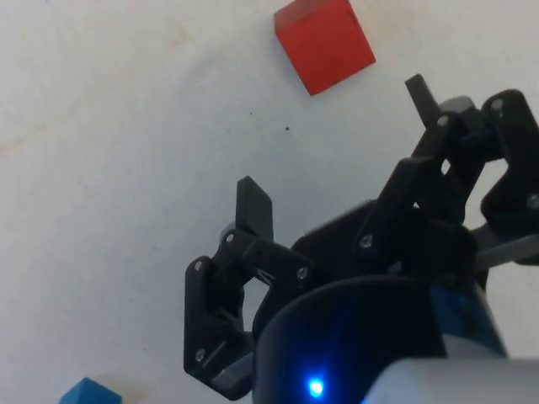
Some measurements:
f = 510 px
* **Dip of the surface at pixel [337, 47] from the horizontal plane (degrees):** 5
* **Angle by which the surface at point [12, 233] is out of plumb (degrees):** 90
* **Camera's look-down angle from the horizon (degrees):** 58
